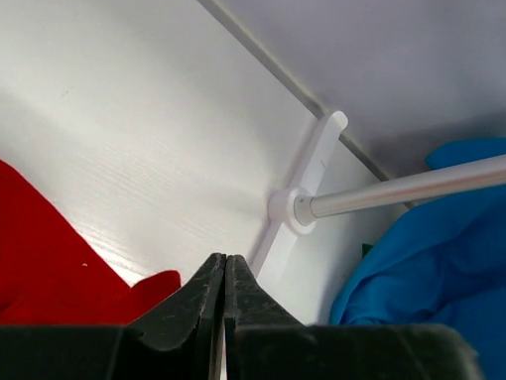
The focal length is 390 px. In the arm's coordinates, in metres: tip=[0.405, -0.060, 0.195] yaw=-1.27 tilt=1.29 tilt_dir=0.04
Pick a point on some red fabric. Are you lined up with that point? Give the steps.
Red fabric: pixel (5, 262)
Where the gripper would land, going straight down: (69, 297)
Error right in the picture ~ -0.044 m
Error up in the picture ~ 0.019 m
Picture right, in the arm's axes = (cos(yaw), sin(yaw)) = (cos(-1.27), sin(-1.27)) = (0.296, -0.955)
Picture up, in the arm's axes = (-sin(yaw), cos(yaw)) = (0.955, 0.296)
Move = error right * picture right + error up * picture up = -0.044 * (0.296, -0.955) + 0.019 * (0.955, 0.296) = (0.005, 0.048) m
New position = tip + move = (0.405, -0.060) + (0.005, 0.048) = (0.410, -0.012) m
Length of the move = sqrt(0.005**2 + 0.048**2) = 0.048 m
Lined up (within 0.02 m)? 0.048 >= 0.02, so no
